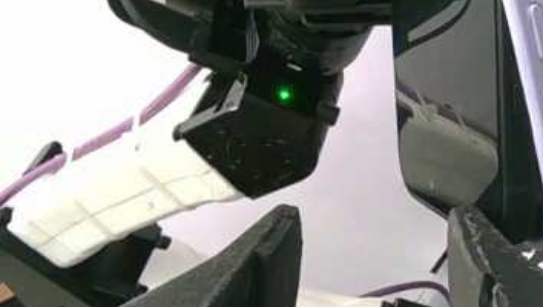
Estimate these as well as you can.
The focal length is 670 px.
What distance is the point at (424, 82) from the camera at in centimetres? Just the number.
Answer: 16.8
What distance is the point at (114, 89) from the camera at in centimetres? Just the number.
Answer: 78.3
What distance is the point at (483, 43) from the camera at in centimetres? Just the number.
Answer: 13.2
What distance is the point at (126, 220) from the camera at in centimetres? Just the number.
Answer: 45.1
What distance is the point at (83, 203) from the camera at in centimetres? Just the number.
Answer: 44.9
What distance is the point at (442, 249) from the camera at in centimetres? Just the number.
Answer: 82.4
